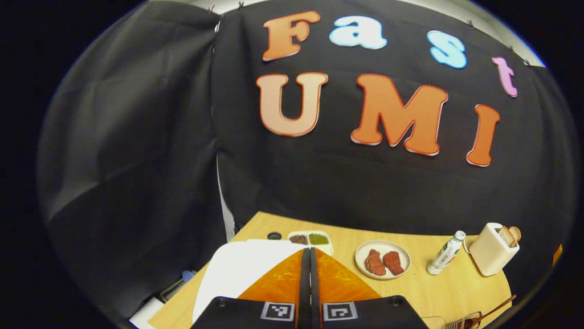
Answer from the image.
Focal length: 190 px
### is the surface at (382, 232) behind the surface at (272, 149) depth-wise
Answer yes or no.
No

### From this vantage point, how far off is the surface at (345, 212) in inches? Answer in a sentence.
The surface at (345, 212) lies at roughly 31 inches from the camera.

### Given 10 inches, is the surface at (384, 129) nearer the camera than that? Answer yes or no.
No

### How far would I have to move to get from the surface at (428, 153) to the surface at (382, 232) in a straight line in inches? Answer in a sentence.
The Euclidean distance from the surface at (428, 153) to the surface at (382, 232) measures 17 inches.

### Order the surface at (428, 153) and the surface at (236, 92) by distance to the camera: which is closest? Answer in a sentence.
When the surface at (428, 153) and the surface at (236, 92) are compared by distance to the camera, the closer is the surface at (428, 153).

### How far from the camera would you say the surface at (344, 252) is in inches? Answer in a sentence.
Measured from the camera, the surface at (344, 252) is 22 inches away.

